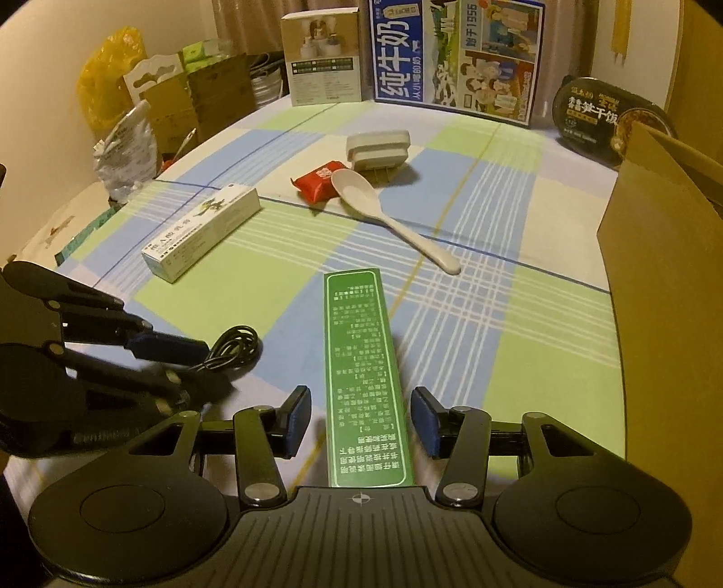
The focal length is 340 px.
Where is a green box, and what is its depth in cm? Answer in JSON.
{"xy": [367, 454], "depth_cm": 10.1}
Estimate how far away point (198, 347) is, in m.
0.19
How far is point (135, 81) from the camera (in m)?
0.90
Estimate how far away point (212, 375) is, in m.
0.19
